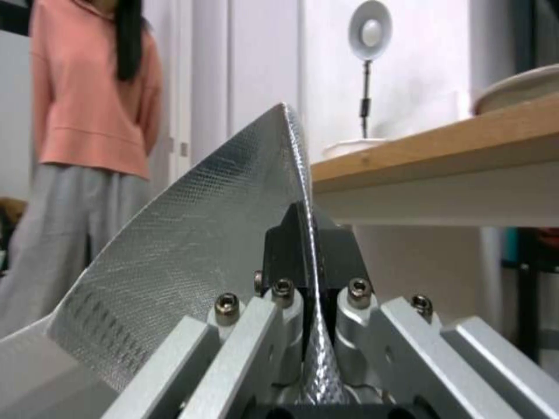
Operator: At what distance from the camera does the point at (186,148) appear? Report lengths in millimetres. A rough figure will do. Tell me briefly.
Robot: Looks like 1173 millimeters.
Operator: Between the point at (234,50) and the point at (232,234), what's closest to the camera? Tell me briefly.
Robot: It looks like the point at (232,234) is nearer.
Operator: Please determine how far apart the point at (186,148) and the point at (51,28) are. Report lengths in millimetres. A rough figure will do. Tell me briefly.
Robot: About 499 millimeters.
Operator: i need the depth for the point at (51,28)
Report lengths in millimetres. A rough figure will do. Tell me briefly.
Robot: 851 millimeters, roughly.
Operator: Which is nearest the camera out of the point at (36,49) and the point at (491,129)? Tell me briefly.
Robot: That would be the point at (491,129).
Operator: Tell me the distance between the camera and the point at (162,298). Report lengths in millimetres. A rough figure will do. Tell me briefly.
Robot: I'd estimate 171 millimeters.
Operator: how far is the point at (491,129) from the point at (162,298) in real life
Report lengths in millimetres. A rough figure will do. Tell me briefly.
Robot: approx 252 millimeters
